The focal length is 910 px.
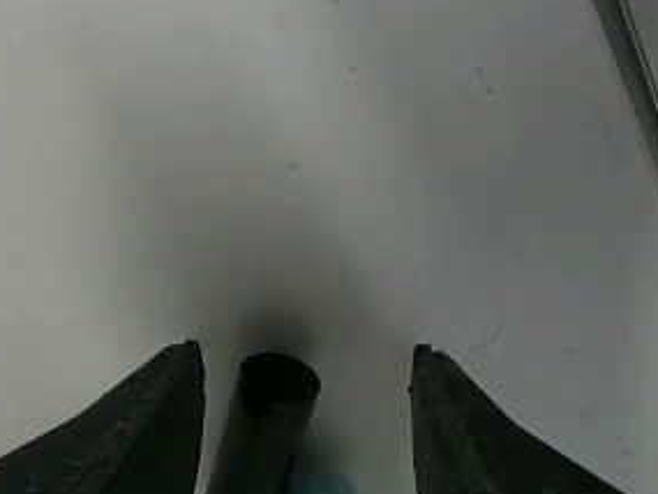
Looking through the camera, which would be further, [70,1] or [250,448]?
[250,448]

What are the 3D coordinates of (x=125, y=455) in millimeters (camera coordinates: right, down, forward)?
(-23, 23, 101)

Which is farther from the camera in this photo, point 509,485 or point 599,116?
point 599,116

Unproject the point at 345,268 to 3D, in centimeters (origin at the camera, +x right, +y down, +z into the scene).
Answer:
(0.3, 0.4, 15.2)

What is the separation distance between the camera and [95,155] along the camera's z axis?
14.1 centimetres

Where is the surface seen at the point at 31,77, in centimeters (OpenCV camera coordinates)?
(-4.4, -2.5, 13.5)

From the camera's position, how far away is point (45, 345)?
156 millimetres

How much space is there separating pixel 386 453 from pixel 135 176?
0.229 ft

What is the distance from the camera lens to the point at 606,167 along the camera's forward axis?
0.465 feet

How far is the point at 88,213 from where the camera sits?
14.5 cm

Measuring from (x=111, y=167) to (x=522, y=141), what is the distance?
0.064m

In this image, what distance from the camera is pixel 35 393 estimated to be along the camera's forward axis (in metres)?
0.160

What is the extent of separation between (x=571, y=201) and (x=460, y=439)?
59 millimetres

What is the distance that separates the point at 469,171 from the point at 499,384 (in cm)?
4.2

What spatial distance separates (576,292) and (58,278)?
0.087 meters

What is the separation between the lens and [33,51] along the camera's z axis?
0.438ft

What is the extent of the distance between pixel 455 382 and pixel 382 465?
52 mm

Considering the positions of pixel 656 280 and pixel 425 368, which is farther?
pixel 656 280

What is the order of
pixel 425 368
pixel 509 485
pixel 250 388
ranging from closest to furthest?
pixel 509 485 → pixel 425 368 → pixel 250 388

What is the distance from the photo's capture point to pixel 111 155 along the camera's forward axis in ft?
0.463

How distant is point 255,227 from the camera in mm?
147

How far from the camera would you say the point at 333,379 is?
16.1 centimetres

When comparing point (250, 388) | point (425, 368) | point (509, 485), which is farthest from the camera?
point (250, 388)
